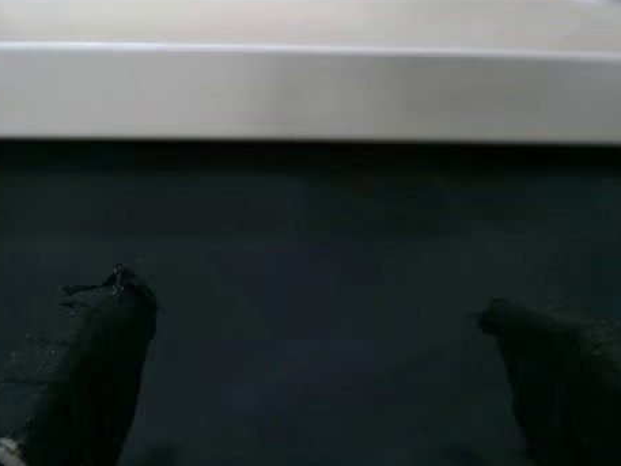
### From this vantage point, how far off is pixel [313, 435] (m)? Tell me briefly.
The estimated depth of pixel [313, 435] from the camera is 0.135 m.

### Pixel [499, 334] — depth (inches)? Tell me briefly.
Looking through the camera, pixel [499, 334] is about 4.0 in away.

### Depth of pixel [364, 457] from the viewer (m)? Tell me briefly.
The distance from the camera to pixel [364, 457] is 0.132 m.

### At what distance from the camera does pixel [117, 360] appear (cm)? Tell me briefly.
Pixel [117, 360] has a depth from the camera of 8.2 cm.

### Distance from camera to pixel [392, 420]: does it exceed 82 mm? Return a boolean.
true

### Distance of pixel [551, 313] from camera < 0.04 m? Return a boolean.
false

